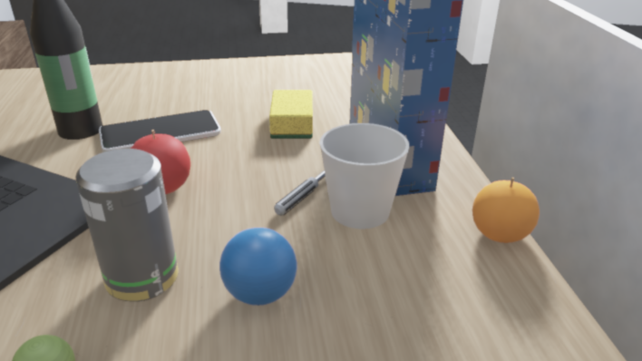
**Question:** Along the viewing direction, how far away is the cup at <363, 183> in metres? Answer in a sentence.
**Answer:** The depth of the cup at <363, 183> is 0.546 m.

**Question:** Along the viewing direction, how far away is the screwdriver at <297, 195> in metres? Answer in a sentence.
**Answer:** The depth of the screwdriver at <297, 195> is 0.617 m.

**Question:** Along the viewing direction, how far away is pixel <418, 5> in metres? Answer in a sentence.
**Answer:** The depth of pixel <418, 5> is 0.530 m.

